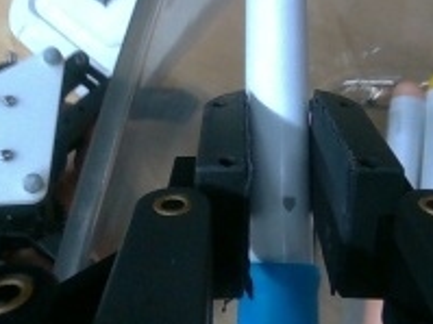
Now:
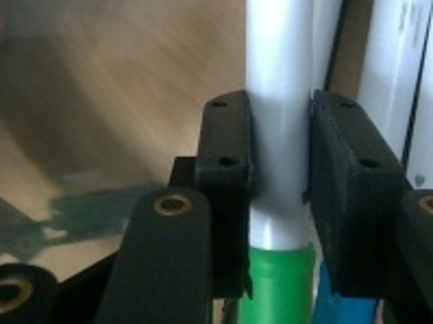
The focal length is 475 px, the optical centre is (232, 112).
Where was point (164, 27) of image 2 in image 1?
hidden
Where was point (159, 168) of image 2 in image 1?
hidden
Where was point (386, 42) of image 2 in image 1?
hidden
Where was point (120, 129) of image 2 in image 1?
hidden
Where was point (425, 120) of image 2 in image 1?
hidden
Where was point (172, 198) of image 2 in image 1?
on the gripper
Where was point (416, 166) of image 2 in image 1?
hidden
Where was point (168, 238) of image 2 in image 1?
on the gripper
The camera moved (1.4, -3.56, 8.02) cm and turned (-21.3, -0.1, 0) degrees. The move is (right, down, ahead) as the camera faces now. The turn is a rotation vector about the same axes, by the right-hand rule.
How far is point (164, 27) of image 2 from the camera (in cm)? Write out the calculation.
Same point in image 1: hidden, so can't triangulate
Depth ≈ 17.9 cm
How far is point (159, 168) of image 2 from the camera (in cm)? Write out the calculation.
Same point in image 1: hidden, so can't triangulate
Depth ≈ 17.8 cm
